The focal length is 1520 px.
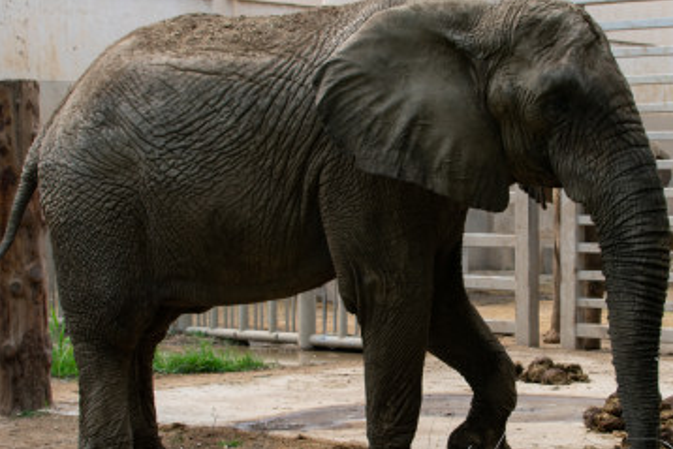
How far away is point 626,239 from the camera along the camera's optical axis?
19.6 ft

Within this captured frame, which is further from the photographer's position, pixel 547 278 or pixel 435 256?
pixel 547 278

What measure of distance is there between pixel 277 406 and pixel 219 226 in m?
2.93

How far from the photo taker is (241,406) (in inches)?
380

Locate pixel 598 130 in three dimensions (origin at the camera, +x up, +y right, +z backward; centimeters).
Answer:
(38, 106, -611)

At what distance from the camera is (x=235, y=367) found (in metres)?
11.7

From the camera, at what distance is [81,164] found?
6986 millimetres

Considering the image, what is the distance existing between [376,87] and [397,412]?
142 cm

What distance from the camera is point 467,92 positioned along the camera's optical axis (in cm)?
646

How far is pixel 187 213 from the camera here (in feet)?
22.8

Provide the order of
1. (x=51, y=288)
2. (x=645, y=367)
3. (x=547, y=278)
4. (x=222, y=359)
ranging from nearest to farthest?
1. (x=645, y=367)
2. (x=222, y=359)
3. (x=51, y=288)
4. (x=547, y=278)

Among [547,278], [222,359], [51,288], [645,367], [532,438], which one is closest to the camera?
[645,367]

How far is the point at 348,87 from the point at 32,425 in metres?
3.69

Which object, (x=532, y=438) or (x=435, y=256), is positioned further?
(x=532, y=438)

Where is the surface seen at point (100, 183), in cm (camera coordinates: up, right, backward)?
(19, -106, -695)

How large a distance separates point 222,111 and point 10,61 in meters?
12.3

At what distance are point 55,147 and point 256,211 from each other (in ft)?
3.32

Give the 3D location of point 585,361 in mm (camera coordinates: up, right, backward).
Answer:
(-1062, 1926, -11676)

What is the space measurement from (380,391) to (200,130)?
1.44m

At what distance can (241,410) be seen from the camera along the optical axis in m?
9.49

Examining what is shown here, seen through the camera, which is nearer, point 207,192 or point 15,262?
point 207,192

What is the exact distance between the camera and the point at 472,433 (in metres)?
7.13

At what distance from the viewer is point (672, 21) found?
11.5 m
